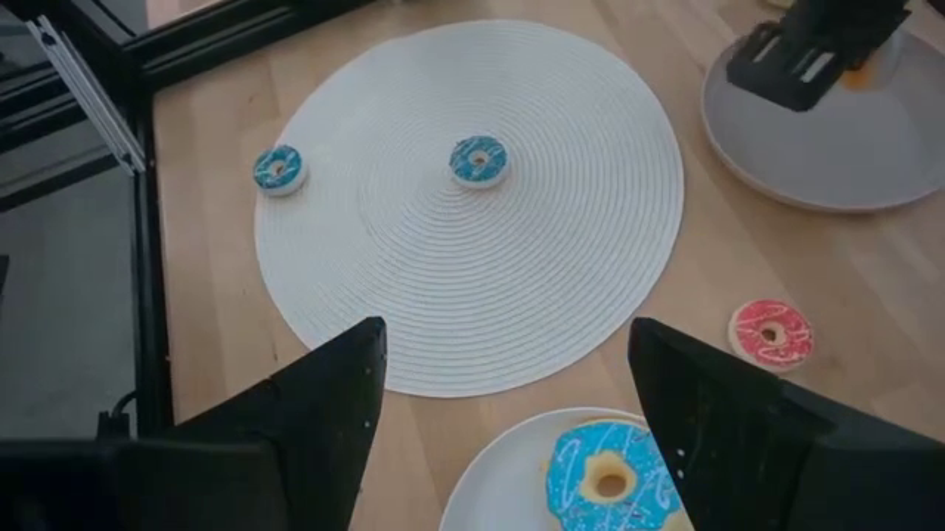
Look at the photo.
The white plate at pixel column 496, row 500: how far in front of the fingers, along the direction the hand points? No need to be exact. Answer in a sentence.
In the pointing direction, the distance still to close between the jaws and the white plate at pixel column 496, row 500 is 14cm.
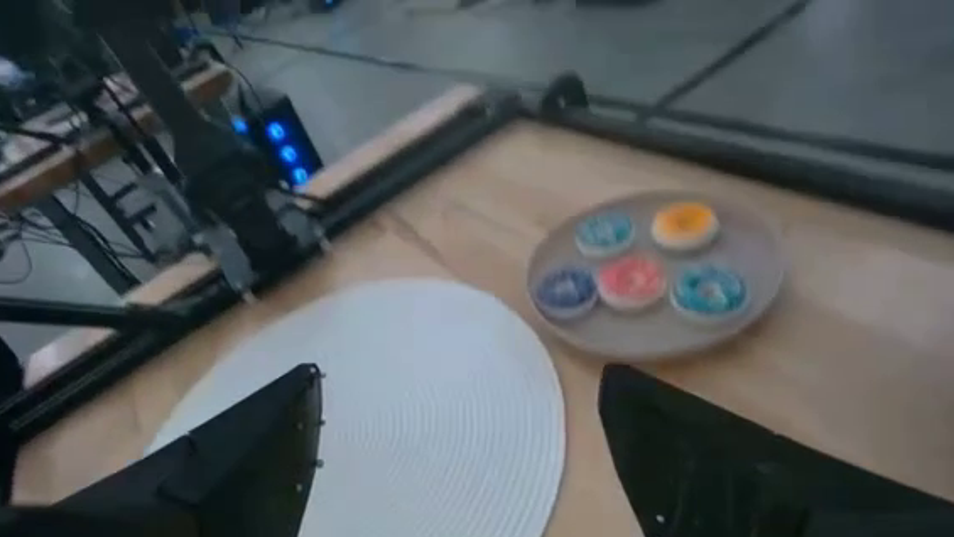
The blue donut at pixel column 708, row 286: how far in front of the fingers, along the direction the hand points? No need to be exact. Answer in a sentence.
In the pointing direction, the distance still to close between the jaws and the blue donut at pixel column 708, row 286 is 28cm.
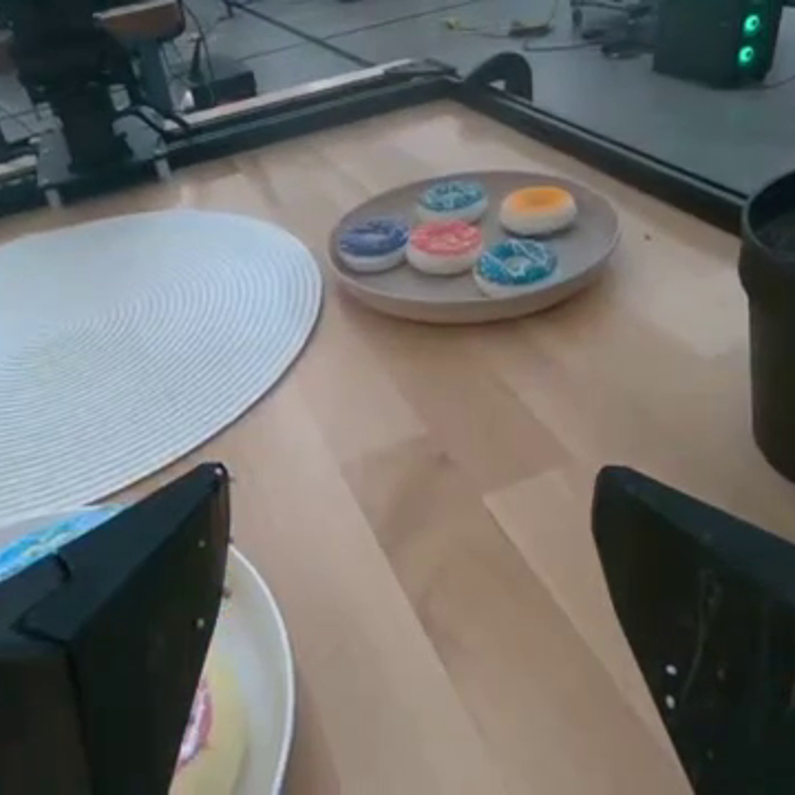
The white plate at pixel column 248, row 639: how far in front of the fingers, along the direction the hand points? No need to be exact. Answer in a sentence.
In the pointing direction, the distance still to close between the jaws and the white plate at pixel column 248, row 639 is 11cm.
